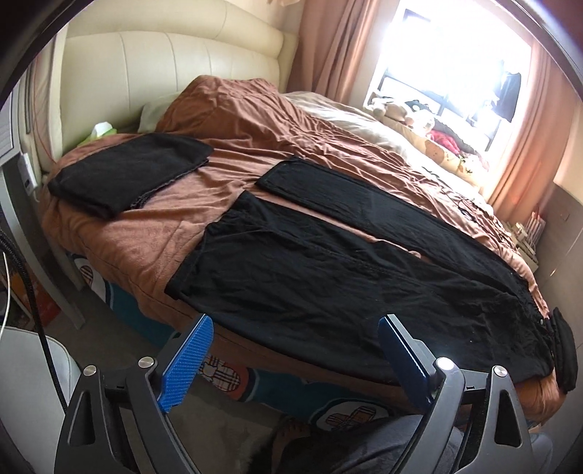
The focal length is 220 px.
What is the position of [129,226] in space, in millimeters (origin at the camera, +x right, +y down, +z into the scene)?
(-225, -36, 247)

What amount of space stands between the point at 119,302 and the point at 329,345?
1.146 ft

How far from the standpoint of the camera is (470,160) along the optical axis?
4.232 ft

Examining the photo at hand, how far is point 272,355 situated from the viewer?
0.212 meters

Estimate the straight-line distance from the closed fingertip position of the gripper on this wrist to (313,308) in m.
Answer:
0.111

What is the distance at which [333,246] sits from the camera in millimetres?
334

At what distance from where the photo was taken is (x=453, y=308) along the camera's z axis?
29.7 cm

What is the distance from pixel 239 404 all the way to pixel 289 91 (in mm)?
1944

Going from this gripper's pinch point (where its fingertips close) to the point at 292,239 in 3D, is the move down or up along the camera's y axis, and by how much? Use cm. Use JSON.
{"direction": "up", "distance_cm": 5.4}

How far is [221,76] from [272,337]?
113.6 centimetres

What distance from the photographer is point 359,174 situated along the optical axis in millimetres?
638

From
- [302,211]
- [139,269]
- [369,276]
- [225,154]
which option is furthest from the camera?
[225,154]

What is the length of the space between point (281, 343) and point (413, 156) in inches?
50.83

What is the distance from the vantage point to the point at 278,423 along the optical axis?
0.500 metres

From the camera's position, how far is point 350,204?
46.6 centimetres

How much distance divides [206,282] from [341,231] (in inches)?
9.16

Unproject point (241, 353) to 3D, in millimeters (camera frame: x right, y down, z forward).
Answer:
(-54, 107, 216)

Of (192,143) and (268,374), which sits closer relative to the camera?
(268,374)

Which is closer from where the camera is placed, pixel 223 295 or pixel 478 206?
pixel 223 295

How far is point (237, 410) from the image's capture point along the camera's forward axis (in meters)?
0.532

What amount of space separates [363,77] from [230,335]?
1.795m

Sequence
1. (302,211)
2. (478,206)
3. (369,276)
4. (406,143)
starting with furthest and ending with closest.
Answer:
(406,143) → (478,206) → (302,211) → (369,276)

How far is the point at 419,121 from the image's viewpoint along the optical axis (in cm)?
134.2

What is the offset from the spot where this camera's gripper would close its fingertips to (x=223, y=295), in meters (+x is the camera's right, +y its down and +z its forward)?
(-0.072, 0.010, 0.089)

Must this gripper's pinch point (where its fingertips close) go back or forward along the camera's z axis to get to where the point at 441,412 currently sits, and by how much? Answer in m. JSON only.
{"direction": "back", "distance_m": 0.087}

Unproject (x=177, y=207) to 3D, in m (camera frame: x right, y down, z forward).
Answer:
(-0.170, -0.067, 0.293)

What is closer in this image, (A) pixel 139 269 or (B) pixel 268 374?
(A) pixel 139 269
